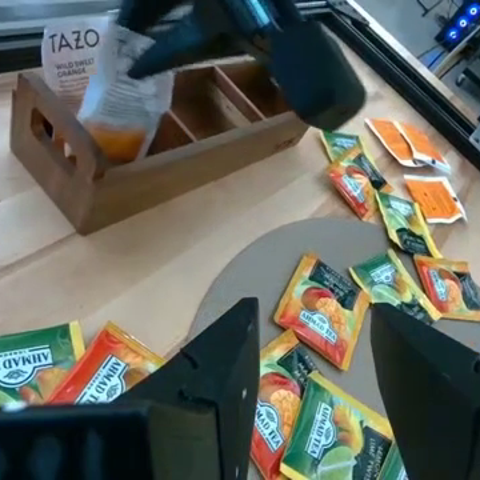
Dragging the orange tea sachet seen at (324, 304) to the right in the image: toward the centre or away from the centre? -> away from the centre
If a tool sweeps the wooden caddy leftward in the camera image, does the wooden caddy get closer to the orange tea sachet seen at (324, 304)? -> no
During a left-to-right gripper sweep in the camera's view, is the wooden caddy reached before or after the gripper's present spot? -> before
